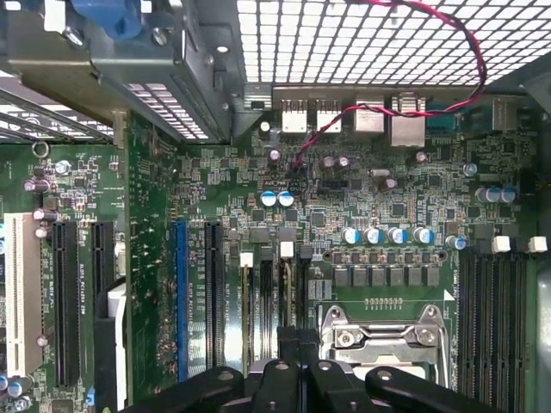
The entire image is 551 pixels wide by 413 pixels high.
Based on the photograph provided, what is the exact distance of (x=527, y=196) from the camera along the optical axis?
19.6 cm

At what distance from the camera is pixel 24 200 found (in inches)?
7.32

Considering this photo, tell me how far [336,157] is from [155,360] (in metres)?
0.133

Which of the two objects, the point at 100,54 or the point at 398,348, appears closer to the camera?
the point at 100,54

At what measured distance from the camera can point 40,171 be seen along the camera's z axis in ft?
0.613

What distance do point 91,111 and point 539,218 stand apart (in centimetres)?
23.4

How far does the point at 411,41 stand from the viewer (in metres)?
0.113

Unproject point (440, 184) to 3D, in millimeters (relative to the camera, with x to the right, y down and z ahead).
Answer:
(95, -15, 194)

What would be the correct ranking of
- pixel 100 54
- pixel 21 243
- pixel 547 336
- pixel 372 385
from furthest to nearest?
pixel 547 336 → pixel 21 243 → pixel 372 385 → pixel 100 54

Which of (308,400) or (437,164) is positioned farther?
(437,164)

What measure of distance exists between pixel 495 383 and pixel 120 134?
235 millimetres

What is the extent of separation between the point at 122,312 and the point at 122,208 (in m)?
0.083

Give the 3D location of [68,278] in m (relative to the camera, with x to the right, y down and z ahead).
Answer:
(-0.111, 0.036, 0.183)

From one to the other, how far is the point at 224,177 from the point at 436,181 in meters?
0.120

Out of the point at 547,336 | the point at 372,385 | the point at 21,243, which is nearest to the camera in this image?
the point at 372,385

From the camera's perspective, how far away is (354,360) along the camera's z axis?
18.8 cm

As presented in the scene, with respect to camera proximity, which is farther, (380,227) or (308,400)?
(380,227)

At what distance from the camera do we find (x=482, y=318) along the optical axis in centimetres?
19.2

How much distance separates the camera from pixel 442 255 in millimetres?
195

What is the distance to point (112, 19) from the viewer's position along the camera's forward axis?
7.3cm

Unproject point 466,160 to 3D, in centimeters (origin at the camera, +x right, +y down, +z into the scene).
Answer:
(11.0, -2.9, 19.4)

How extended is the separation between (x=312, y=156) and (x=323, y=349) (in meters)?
0.109

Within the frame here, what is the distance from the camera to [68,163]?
0.187 m
